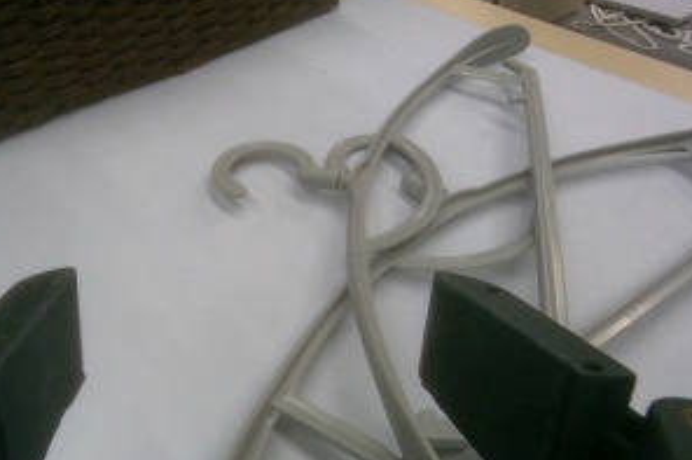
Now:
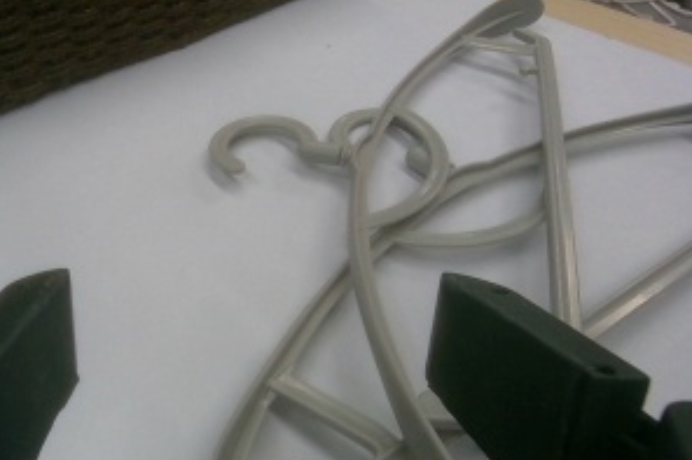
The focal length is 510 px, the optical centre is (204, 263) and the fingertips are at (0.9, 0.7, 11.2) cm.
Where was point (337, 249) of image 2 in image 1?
[336, 272]
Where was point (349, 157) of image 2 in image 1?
[347, 182]
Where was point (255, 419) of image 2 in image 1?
[261, 438]
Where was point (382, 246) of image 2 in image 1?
[379, 269]
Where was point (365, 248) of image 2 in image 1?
[364, 271]
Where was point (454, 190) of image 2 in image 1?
[448, 215]
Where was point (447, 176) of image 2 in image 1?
[441, 201]
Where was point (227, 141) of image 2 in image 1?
[229, 165]
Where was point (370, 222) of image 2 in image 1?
[368, 246]
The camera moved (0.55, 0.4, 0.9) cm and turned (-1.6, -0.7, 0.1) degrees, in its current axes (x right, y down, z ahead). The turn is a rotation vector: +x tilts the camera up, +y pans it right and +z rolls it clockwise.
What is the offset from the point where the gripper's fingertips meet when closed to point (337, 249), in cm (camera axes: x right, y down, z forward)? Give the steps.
In image 1: (336, 272)
Lens distortion: small
Without the rotation = (336, 272) rotated by (1.6, 0.7, -0.1) degrees = (343, 258)
Shift in y = 258 - 249 = 9 px, too small to triangulate
Depth by eye: about 26.3 cm
Right of the camera = (x - centre x) * depth / focal length = (337 - 204) * 26.3 / 510 = 6.9 cm
Down from the camera = (y - centre y) * depth / focal length = (249 - 263) * 26.3 / 510 = -0.7 cm
From the fingertips = (right, down, depth) - fingertips = (6.9, -0.7, 26.3) - (0.9, 0.7, 11.2) = (6.0, -1.4, 15.1) cm
Between the fingers? no
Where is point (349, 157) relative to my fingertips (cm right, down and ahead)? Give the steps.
In image 1: (347, 182)
Lens distortion: small
Without the rotation = (347, 182) rotated by (1.6, 0.7, -0.1) degrees = (354, 167)
Shift in y = 167 - 157 = 10 px
Pixels from centre = 167 - 263 = -96 px
Depth = (focal length * move down - pixels from centre * move ahead) / shift = (510 * 0.4 - (-96) * 0.9) / 10 = (204 - (-86.4)) / 10 = 290.4 / 10 = 29.0 cm
Right of the camera = (x - centre x) * depth / focal length = (349 - 204) * 29.0 / 510 = 8.2 cm
Down from the camera = (y - centre y) * depth / focal length = (157 - 263) * 29.0 / 510 = -6.0 cm
From the fingertips = (right, down, depth) - fingertips = (8.2, -6.0, 29.0) - (0.9, 0.7, 11.2) = (7.3, -6.7, 17.8) cm
Between the fingers? no
